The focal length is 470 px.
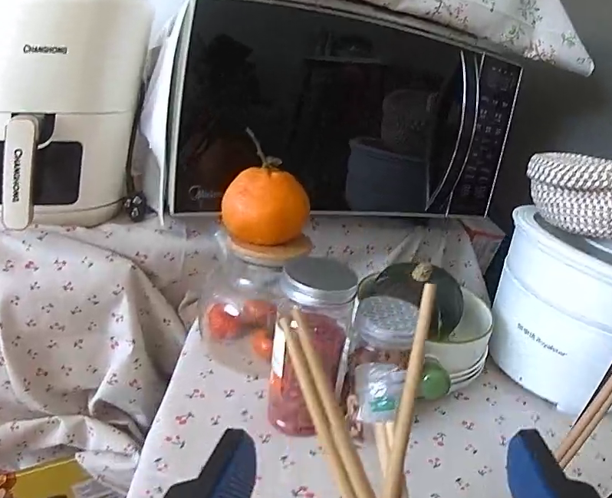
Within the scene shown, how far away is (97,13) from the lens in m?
0.442

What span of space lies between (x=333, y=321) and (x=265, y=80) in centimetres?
28.0

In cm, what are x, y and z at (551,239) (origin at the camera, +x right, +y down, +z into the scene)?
(24.3, -1.5, 42.6)

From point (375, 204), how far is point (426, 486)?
364 mm

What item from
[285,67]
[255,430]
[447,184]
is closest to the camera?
[255,430]

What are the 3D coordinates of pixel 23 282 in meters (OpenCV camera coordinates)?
(-0.317, 0.025, 0.459)

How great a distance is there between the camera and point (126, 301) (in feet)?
1.667

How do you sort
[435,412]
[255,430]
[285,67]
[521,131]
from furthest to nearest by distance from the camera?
[521,131]
[285,67]
[435,412]
[255,430]

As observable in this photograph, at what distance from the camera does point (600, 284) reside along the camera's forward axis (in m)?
0.387

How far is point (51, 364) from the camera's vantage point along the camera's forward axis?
0.510 metres

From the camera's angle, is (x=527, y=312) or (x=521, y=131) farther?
(x=521, y=131)

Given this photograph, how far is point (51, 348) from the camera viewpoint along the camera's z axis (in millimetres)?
503

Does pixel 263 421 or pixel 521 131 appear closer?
pixel 263 421

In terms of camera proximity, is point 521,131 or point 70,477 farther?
point 521,131

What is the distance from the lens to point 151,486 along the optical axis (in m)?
0.314

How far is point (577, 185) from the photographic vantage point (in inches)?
16.84

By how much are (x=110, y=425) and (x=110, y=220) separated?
0.849ft

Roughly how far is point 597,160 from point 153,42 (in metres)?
0.545

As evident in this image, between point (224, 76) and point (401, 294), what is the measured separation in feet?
0.950

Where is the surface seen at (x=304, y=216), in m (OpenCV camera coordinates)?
(-0.002, -0.031, 0.442)

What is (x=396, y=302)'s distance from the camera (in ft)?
1.285

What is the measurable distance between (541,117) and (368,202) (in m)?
0.414

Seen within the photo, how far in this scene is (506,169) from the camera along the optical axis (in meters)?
0.803
